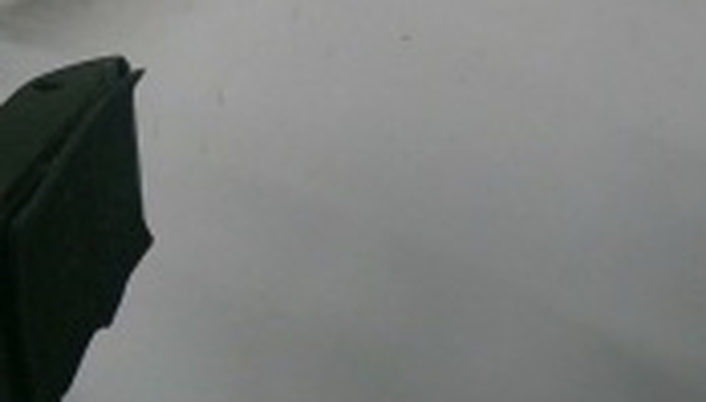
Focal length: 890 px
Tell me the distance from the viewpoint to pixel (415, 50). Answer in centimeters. About 15.7 cm
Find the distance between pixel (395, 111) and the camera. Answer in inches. About 5.9 in
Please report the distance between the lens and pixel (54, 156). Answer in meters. About 0.077 m
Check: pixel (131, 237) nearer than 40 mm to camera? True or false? False
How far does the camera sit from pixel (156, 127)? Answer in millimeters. About 157 mm
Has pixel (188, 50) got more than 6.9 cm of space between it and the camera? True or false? True
